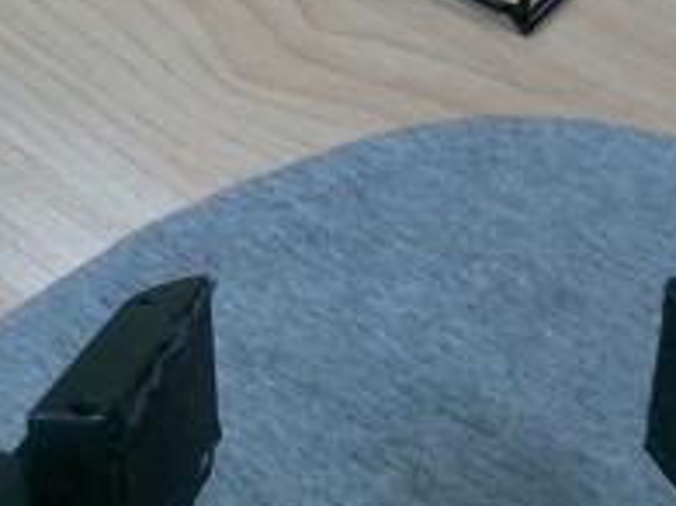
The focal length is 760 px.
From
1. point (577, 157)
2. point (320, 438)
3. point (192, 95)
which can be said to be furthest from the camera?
point (192, 95)

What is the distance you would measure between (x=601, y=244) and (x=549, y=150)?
25mm

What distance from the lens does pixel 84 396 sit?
7.0cm

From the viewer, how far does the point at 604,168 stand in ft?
0.53

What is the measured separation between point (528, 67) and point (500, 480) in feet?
0.34

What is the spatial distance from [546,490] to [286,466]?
0.05m

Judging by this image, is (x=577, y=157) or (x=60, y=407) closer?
(x=60, y=407)

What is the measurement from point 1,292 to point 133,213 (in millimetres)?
31

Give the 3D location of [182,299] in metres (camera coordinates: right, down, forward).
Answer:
(-0.019, 0.006, 0.093)

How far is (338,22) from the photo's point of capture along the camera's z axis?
198 mm

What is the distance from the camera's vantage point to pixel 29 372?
5.43 inches

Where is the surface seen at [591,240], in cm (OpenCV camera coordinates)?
(5.3, -0.2, 15.5)

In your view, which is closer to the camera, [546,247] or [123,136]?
[546,247]

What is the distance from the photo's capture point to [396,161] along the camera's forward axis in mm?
164

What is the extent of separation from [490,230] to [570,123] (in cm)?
3.4

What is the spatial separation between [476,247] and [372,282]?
0.02 metres

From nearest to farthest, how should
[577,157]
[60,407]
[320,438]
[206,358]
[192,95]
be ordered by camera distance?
[60,407] → [206,358] → [320,438] → [577,157] → [192,95]

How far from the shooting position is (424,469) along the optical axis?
0.432 feet

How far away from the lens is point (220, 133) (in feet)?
0.59

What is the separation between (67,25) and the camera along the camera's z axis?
7.88 inches

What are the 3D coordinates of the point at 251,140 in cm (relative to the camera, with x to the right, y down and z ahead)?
(-2.0, -2.6, 17.8)

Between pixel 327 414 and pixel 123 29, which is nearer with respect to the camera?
pixel 327 414

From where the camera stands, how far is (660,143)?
0.17 m
